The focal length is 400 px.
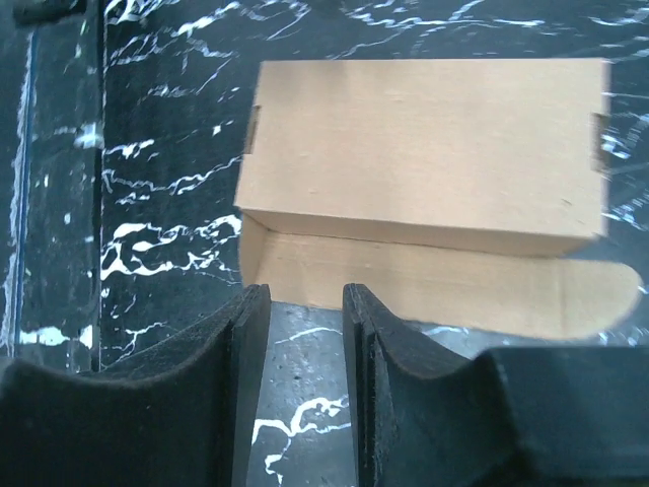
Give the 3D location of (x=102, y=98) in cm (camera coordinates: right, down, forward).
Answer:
(-18.1, -12.1, 32.2)

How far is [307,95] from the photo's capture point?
0.728ft

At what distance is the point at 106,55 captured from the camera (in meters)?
0.330

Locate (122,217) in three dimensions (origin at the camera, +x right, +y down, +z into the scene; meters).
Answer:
(-0.151, -0.022, 0.295)

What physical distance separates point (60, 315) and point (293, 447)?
0.648 feet

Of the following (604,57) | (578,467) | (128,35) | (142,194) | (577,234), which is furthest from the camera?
(128,35)

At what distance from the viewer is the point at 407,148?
0.669 ft

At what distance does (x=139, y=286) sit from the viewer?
0.920 ft

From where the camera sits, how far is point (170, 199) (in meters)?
0.289

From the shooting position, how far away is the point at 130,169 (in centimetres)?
30.2

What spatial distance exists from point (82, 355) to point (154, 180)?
136mm

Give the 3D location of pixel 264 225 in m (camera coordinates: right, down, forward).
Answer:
(-0.038, -0.013, 0.248)

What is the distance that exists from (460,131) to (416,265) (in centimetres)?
8.2

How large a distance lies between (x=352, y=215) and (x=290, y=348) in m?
0.099

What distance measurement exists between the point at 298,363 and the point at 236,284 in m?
0.066

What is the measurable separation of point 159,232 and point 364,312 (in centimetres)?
21.8

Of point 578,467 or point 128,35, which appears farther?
point 128,35

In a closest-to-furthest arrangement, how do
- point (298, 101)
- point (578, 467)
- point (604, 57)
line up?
point (578, 467) → point (298, 101) → point (604, 57)

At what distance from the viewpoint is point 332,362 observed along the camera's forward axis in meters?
0.243

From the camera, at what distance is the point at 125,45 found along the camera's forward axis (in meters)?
0.328

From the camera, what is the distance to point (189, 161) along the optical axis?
0.957 feet

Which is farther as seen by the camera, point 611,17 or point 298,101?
point 611,17

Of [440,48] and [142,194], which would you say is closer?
[440,48]
